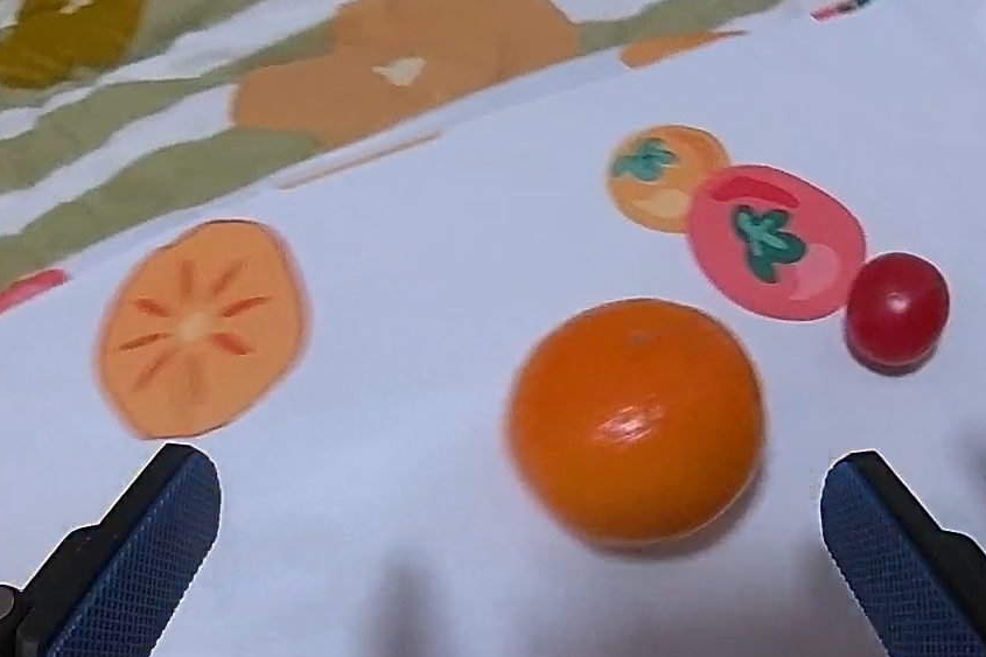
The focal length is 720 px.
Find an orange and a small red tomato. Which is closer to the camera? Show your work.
Orange: pixel (636, 421), depth: about 14.5 cm
Small red tomato: pixel (895, 310), depth: about 18.0 cm
Comparison: 14.5 < 18.0
Closer to the camera: orange
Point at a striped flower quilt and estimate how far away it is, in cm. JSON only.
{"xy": [181, 1], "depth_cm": 63.3}
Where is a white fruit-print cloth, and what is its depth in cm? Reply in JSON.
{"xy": [414, 585], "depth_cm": 17.1}
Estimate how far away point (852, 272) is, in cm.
21.4
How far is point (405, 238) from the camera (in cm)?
23.9
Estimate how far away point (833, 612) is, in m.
0.15
